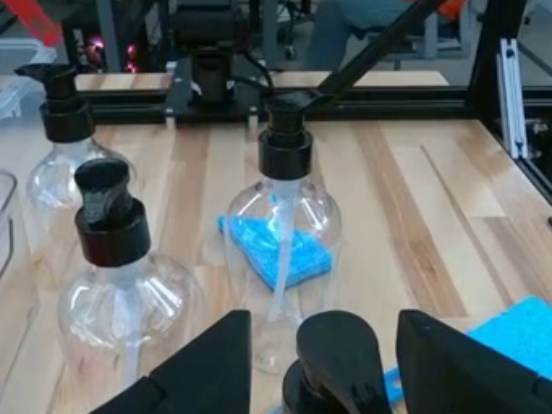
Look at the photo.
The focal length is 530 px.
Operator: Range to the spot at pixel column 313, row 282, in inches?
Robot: 12.5 in
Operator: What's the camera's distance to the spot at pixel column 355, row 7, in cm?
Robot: 220.8 cm
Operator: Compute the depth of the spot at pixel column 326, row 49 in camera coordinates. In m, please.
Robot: 2.366 m
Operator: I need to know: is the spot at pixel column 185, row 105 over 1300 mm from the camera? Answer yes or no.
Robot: No
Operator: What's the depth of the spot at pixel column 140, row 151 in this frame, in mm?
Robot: 637 mm
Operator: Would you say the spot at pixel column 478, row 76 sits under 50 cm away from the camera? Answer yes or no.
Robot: No
